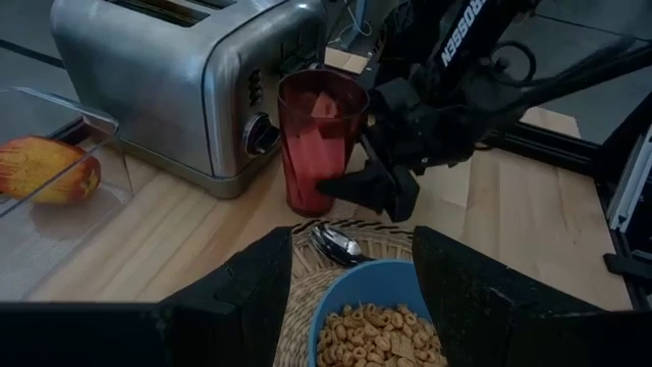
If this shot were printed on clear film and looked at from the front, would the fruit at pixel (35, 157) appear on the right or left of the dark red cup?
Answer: left
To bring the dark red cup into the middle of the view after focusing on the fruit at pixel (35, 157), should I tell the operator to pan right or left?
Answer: right
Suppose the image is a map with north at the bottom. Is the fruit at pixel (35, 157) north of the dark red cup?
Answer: yes
